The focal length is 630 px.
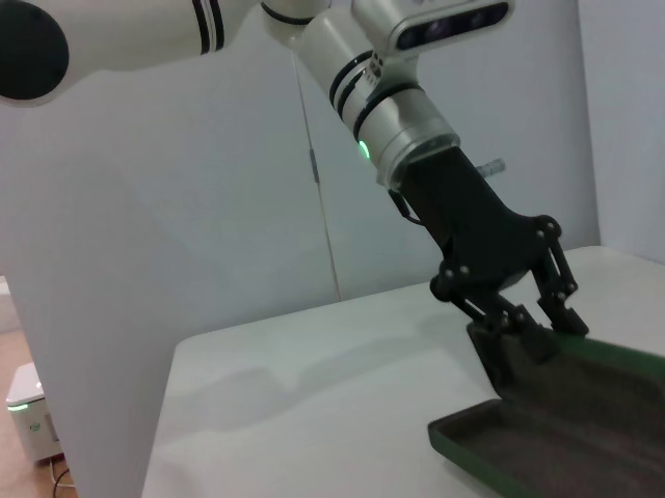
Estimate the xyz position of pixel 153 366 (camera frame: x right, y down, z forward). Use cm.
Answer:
(-23.9, 14.9, 81.0)

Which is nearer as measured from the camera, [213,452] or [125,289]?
[213,452]

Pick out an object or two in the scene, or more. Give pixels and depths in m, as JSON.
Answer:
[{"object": "white panel", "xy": [95, 312], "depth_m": 0.774}]

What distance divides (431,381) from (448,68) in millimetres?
412

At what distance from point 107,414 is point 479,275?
1.998 ft

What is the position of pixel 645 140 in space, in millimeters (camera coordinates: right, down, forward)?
(351, -126, 728)

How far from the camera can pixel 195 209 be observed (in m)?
0.773

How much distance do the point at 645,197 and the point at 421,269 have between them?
0.287 metres

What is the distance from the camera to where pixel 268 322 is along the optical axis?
31.35 inches

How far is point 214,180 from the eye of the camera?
768 millimetres

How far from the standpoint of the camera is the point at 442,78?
790 millimetres

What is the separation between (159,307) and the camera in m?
0.794

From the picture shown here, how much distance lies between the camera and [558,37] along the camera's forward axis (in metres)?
0.800

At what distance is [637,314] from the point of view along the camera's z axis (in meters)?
0.633

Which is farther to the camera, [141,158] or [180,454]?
[141,158]

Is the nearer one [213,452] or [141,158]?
[213,452]

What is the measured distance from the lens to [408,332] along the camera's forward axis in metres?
0.689

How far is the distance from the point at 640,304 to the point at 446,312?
20.1cm
